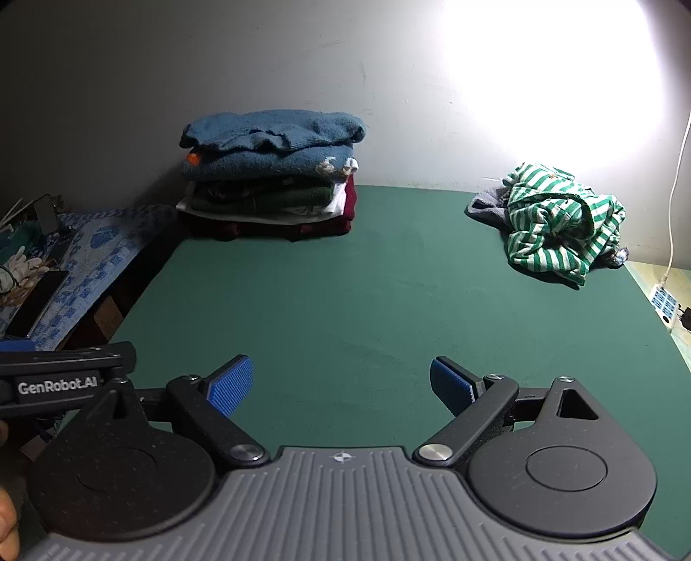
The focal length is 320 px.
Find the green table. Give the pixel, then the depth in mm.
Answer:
[345, 310], 361 mm

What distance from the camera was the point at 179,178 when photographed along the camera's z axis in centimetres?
63.7

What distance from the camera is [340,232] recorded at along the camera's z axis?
1.566 ft

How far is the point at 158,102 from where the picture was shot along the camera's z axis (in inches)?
20.59

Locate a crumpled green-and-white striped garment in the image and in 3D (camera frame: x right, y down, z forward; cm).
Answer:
(556, 221), at (30.1, -8.6, 38.0)

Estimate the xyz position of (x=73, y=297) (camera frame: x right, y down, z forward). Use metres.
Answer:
(-0.436, 0.026, 0.383)

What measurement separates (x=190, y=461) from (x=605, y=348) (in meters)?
0.437

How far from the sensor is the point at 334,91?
521mm

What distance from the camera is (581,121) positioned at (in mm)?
485

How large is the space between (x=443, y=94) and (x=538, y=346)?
46.6cm

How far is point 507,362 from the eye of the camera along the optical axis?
0.299 meters

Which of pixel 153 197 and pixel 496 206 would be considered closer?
pixel 496 206

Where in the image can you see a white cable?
[669,209]

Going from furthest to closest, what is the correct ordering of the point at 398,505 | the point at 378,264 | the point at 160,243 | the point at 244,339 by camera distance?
the point at 160,243 > the point at 378,264 > the point at 244,339 > the point at 398,505

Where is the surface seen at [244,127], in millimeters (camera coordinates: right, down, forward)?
(-154, -239, 441)

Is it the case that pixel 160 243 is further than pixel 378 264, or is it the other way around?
pixel 160 243

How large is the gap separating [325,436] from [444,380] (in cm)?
16.7

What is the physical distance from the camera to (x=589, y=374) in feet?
0.900

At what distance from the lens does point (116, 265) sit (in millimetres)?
457

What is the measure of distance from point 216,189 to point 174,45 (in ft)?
1.226
